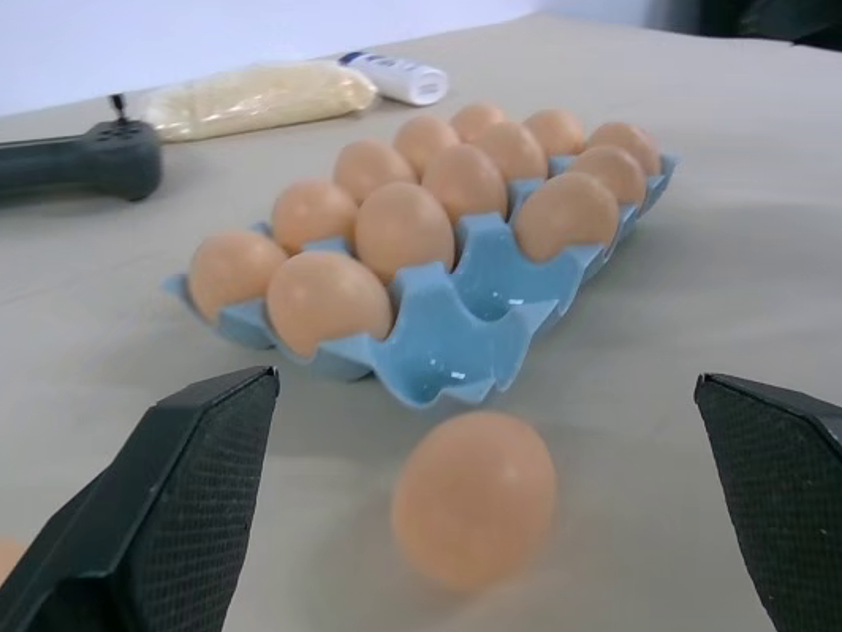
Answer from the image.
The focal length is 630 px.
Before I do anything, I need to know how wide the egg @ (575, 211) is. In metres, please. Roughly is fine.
0.04 m
